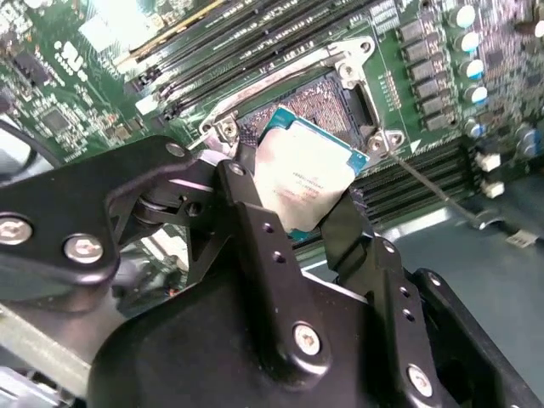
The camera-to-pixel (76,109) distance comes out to 186 mm.
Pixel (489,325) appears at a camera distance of 160 mm.
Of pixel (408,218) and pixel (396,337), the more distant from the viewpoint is pixel (408,218).
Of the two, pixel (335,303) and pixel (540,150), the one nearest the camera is pixel (335,303).
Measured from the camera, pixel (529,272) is 170 mm away.
